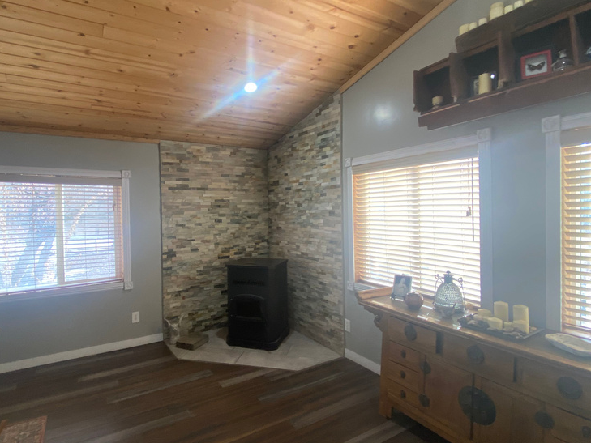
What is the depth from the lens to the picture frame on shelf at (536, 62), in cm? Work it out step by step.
Edges: (520, 68), (552, 60)
Actual span across the line of sight ~ 17.2 cm
Apparent span = sqrt((552 - 520)**2 + (68 - 60)**2) = 33 px
Focal length ~ 320 px
Depth = focal length * actual span / apparent span = 320 * 17.2 / 33 = 166.8 cm
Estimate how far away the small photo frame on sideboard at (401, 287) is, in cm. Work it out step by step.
Edges: (401, 274), (401, 300)
Actual span across the line of sight ~ 19.3 cm
Apparent span = 300 - 274 = 26 px
Depth = focal length * actual span / apparent span = 320 * 19.3 / 26 = 237.5 cm
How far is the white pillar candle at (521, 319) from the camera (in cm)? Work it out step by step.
Edges: (519, 304), (522, 332)
Actual span across the line of sight ~ 15.6 cm
Apparent span = sqrt((522 - 519)**2 + (332 - 304)**2) = 28 px
Depth = focal length * actual span / apparent span = 320 * 15.6 / 28 = 178.3 cm
